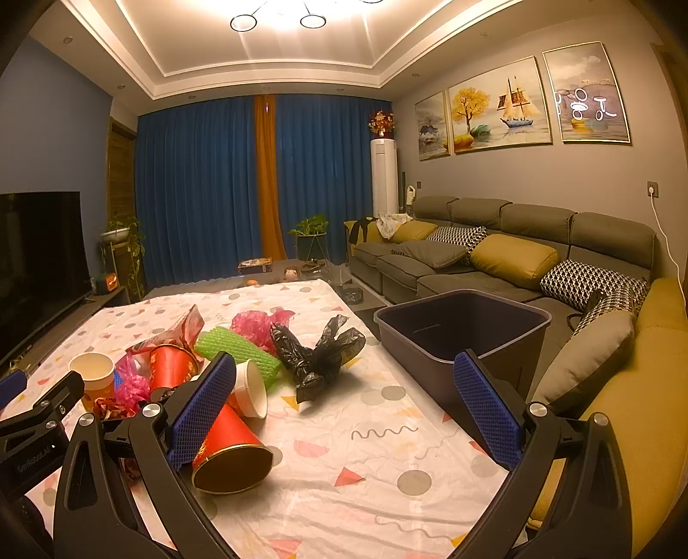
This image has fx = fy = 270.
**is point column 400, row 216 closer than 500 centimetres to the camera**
yes

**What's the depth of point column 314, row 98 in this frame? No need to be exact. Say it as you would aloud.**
two hundred ninety-three centimetres

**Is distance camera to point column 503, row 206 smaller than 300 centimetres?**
yes

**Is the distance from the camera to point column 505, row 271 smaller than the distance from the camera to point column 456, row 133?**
yes

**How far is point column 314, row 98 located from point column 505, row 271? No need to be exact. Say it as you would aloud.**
three hundred fourteen centimetres

